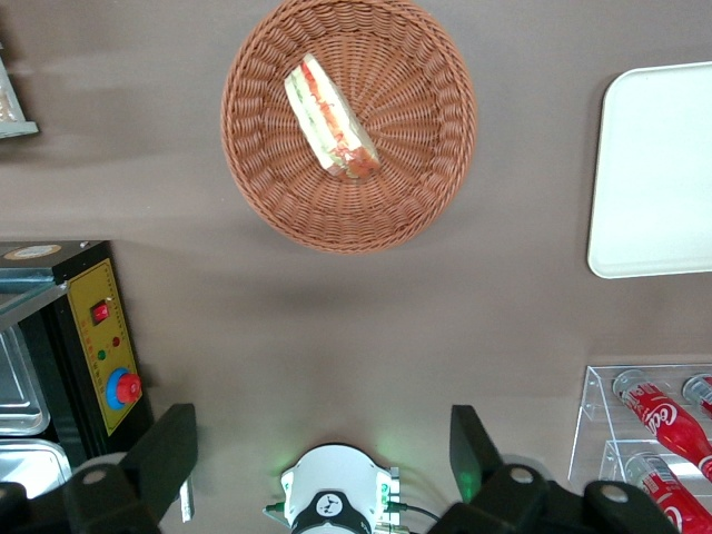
**How far does the camera sit from the surface at (586, 494) in cm?**
Approx. 9.7 cm

**How far is the surface at (276, 490) from where the picture was taken in cm?**
Approx. 76.5 cm

**what is distance of the surface at (494, 27) to the camera
(Unit: cm)**
Approx. 50.0 cm

